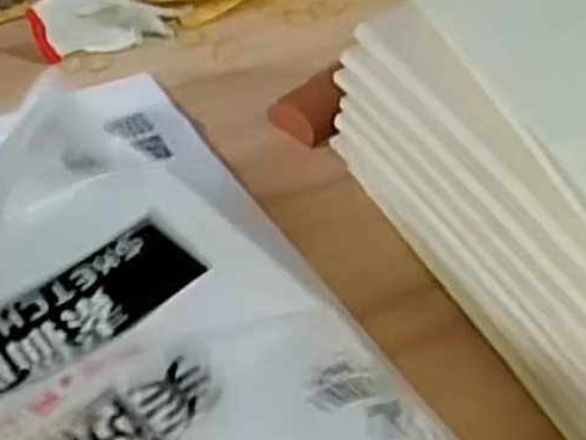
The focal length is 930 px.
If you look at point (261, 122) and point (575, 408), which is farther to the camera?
point (261, 122)

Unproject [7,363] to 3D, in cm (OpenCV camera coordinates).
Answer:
(-18.1, 9.1, 58.1)

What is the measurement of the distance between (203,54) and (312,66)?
12.1 cm

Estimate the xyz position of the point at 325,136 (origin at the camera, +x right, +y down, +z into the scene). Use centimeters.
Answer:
(3.1, -8.0, 89.8)

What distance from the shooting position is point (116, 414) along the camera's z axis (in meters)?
0.522

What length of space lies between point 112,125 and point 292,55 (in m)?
0.230

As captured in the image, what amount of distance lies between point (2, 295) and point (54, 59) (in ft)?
1.428

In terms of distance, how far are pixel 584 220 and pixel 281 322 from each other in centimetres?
21.9

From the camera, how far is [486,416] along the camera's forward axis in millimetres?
739

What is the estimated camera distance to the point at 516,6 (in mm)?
824

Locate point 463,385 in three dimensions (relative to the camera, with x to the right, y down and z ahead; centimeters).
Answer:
(14.0, 13.5, 75.8)

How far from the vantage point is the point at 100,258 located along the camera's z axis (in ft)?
2.091

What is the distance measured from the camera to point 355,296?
83.0 centimetres

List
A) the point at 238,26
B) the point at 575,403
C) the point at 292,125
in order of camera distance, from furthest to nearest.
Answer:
the point at 238,26
the point at 292,125
the point at 575,403

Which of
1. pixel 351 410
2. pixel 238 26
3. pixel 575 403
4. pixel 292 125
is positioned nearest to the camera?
pixel 351 410

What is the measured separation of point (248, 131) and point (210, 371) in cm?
43.7

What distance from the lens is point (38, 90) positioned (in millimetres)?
730

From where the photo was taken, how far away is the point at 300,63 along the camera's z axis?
1.017 meters

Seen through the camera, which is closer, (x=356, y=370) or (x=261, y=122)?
(x=356, y=370)

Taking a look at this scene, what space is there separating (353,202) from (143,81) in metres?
0.276

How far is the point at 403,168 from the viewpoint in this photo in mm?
802

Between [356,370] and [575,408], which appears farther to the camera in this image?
[575,408]

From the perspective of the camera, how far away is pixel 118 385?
53.3cm
